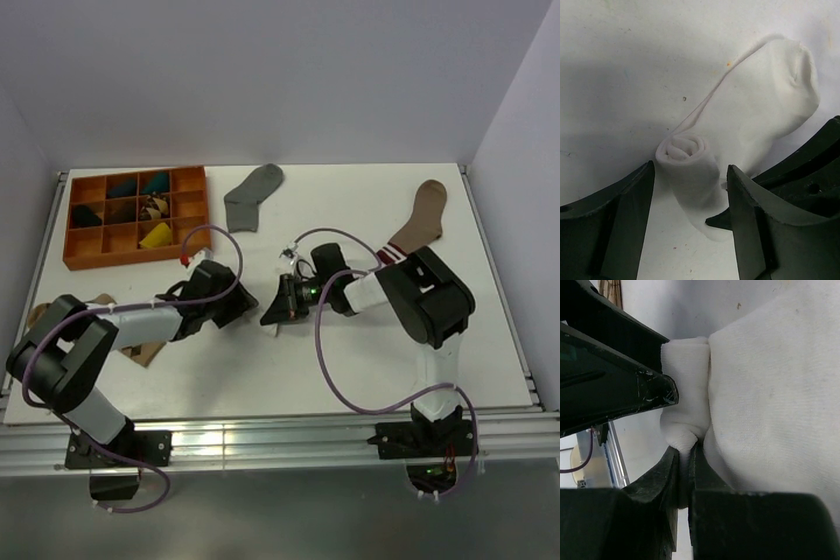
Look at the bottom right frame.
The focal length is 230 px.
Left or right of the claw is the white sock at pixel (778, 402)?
right

